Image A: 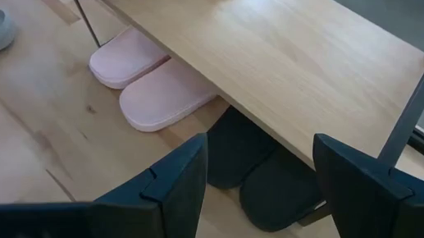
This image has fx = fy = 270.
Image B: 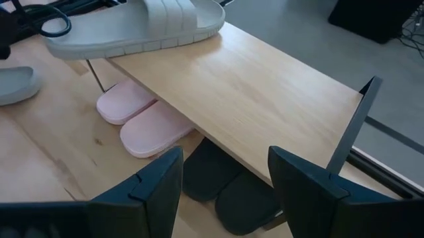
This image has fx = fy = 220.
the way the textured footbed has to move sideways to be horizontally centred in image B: right.
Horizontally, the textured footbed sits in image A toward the left.
